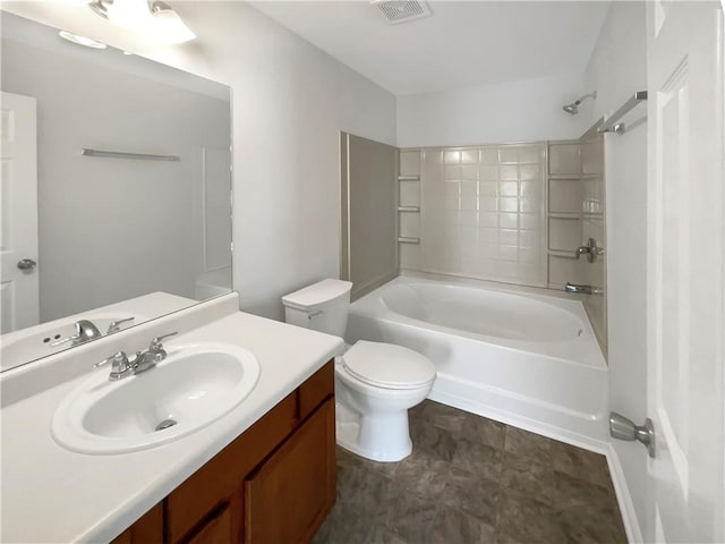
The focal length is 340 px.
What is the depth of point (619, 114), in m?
1.399
